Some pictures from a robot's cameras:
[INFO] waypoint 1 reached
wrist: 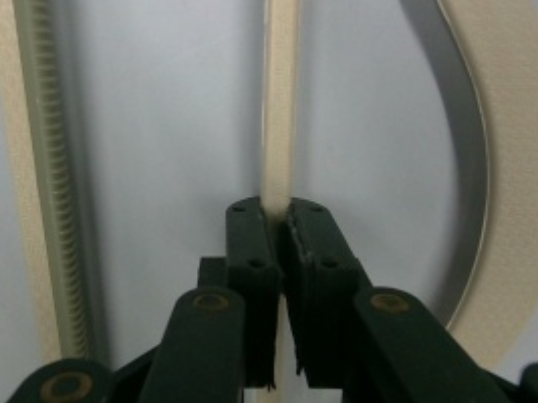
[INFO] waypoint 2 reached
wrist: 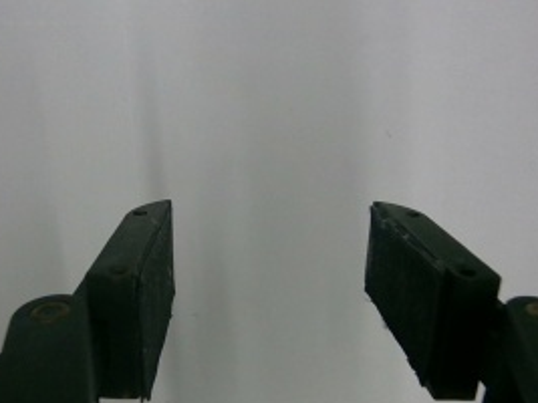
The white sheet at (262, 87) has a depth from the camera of 18.2 cm.
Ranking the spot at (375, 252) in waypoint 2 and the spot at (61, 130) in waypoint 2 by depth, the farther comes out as the spot at (61, 130) in waypoint 2.
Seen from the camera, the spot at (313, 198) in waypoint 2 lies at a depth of 19.6 cm.
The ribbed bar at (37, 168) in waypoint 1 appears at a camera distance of 8.3 cm.
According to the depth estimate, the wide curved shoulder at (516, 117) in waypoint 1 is 8.6 cm from the camera.
